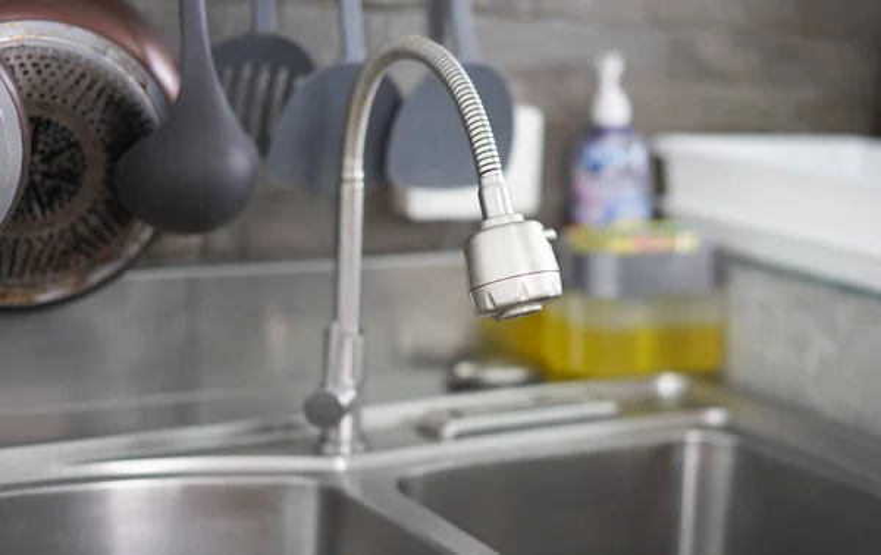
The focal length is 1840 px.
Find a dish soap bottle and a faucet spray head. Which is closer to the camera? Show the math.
Dish soap bottle: at (611, 159), depth ≈ 151.2 cm
Faucet spray head: at (511, 267), depth ≈ 102.8 cm
Compare the depths: 102.8 < 151.2
Closer: faucet spray head
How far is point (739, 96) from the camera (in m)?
1.63
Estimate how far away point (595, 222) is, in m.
1.52
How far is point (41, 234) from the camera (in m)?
1.22
